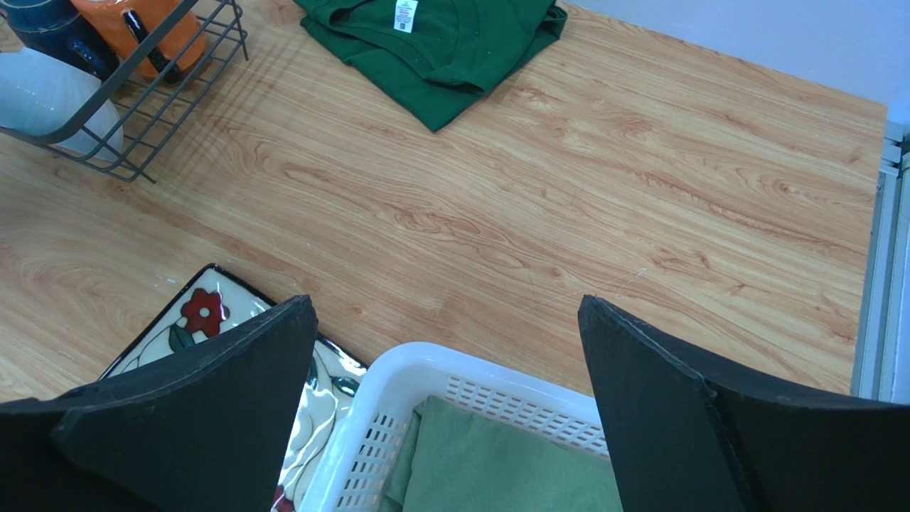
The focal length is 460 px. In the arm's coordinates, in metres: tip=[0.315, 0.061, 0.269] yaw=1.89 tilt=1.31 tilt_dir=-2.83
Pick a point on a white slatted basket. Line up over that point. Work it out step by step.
White slatted basket: at (418, 370)
Where the gripper would land: (443, 388)
Gap right in the image ≈ -0.016 m
Gap up in the image ≈ 0.008 m
Image right, in the arm's axes = (cos(yaw), sin(yaw)) = (cos(1.89), sin(1.89)) = (-0.314, 0.949)
Image up, in the arm's axes = (-sin(yaw), cos(yaw)) = (-0.949, -0.314)
Move = gap right × image right + gap up × image up = -0.016 × (-0.314, 0.949) + 0.008 × (-0.949, -0.314) = (-0.003, -0.018) m
Target = tip + move = (0.315, 0.061) + (-0.003, -0.018) = (0.312, 0.043) m
Distance to move = √((-0.003)² + (-0.018)²) = 0.018 m
Already lined up (within 0.02 m)? 0.018 < 0.02, so yes
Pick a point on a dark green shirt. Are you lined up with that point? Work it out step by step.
Dark green shirt: at (437, 66)
Where the gripper would land: (443, 388)
Gap right in the image ≈ -0.008 m
Gap up in the image ≈ 0.342 m
Image right, in the arm's axes = (cos(yaw), sin(yaw)) = (cos(1.89), sin(1.89)) = (-0.314, 0.949)
Image up, in the arm's axes = (-sin(yaw), cos(yaw)) = (-0.949, -0.314)
Move = gap right × image right + gap up × image up = -0.008 × (-0.314, 0.949) + 0.342 × (-0.949, -0.314) = (-0.322, -0.115) m
Target = tip + move = (0.315, 0.061) + (-0.322, -0.115) = (-0.007, -0.054) m
Distance to move = √((-0.322)² + (-0.115)²) = 0.342 m
Lined up (within 0.02 m)? 0.342 ≥ 0.02, so no
